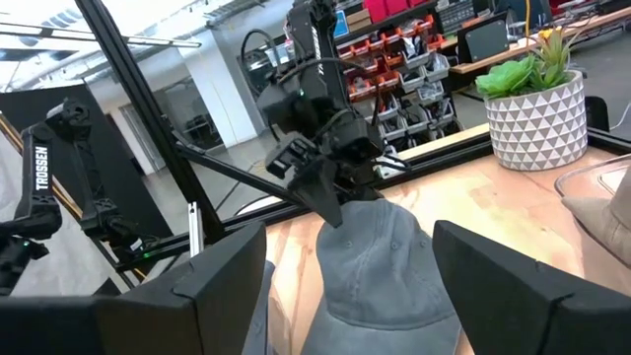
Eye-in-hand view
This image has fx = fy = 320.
**Question:** fingertips to the beige hat at (x=603, y=215) under 5 inches? Write 1 for yes and 0 for no.
**Answer:** 0

**Question:** Quick sanity check: is the brim at (x=336, y=338) closer than 5.9 inches to the end effector tips? Write 1 for yes and 0 for no.
**Answer:** 0

